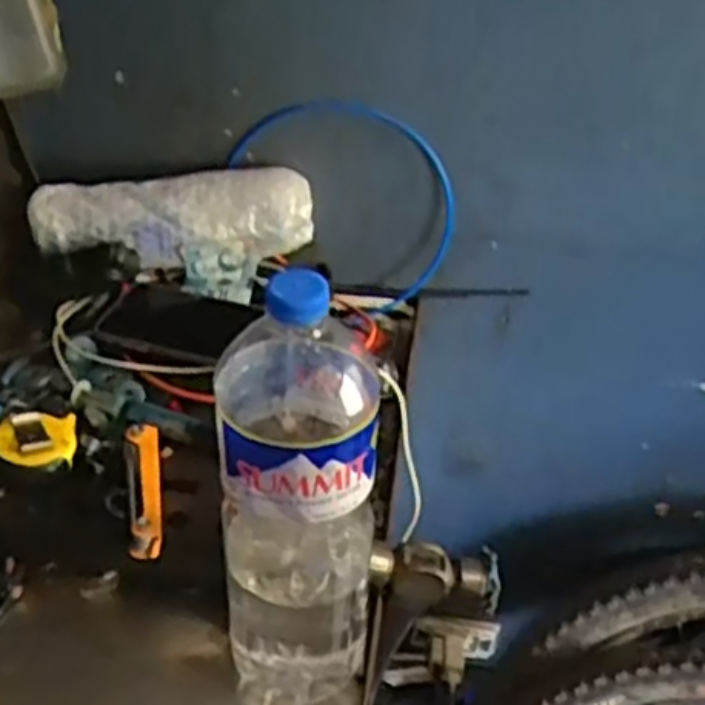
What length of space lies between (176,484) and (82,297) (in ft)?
0.816

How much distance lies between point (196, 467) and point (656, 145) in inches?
20.80

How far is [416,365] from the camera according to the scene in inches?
40.62

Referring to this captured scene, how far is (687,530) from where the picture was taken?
1.123 metres

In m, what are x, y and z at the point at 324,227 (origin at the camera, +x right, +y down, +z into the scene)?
(-0.029, -0.128, 0.949)

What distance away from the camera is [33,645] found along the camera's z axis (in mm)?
654

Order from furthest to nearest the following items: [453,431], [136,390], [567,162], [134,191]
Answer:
[453,431] > [567,162] > [134,191] > [136,390]

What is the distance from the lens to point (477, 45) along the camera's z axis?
78.7 cm

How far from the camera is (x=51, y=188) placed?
83.3 centimetres

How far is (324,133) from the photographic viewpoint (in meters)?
0.891

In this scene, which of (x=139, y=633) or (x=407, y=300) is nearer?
(x=139, y=633)

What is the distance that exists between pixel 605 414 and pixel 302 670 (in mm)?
548

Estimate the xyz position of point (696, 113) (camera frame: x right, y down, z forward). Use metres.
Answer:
(0.324, -0.226, 0.863)

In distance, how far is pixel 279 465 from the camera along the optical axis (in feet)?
1.573

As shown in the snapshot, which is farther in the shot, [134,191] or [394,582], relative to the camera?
[134,191]

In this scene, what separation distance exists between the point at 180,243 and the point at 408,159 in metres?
0.226

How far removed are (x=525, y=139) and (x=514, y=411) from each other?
0.998 ft

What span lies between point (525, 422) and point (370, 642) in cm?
46.3

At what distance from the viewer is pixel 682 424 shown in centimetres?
102.5

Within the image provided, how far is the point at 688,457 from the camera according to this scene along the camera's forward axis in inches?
41.45

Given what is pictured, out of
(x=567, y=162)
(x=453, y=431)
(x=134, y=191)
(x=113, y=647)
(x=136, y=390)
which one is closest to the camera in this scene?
(x=113, y=647)

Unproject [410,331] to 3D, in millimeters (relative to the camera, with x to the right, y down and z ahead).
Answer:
(59, -21, 951)

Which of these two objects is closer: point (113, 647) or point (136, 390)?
point (113, 647)
